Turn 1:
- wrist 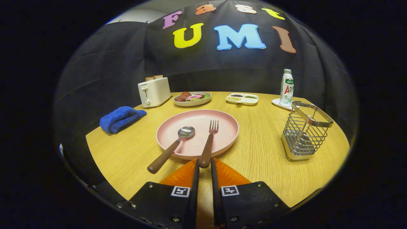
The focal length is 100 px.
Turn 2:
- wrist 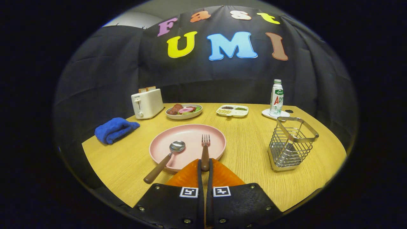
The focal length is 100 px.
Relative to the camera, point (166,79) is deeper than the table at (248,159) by 23.4 inches.
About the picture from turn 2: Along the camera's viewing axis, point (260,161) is 7.9 inches out.
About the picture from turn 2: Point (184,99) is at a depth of 33.4 inches.
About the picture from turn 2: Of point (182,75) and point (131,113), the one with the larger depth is point (131,113).
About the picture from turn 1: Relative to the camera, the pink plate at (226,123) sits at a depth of 11.8 inches.
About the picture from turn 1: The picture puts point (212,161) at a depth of 5.3 inches.
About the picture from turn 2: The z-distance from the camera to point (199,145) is 11.3 inches.
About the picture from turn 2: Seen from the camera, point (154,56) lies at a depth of 28.9 inches.
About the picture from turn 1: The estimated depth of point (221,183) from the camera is 3.1 inches.
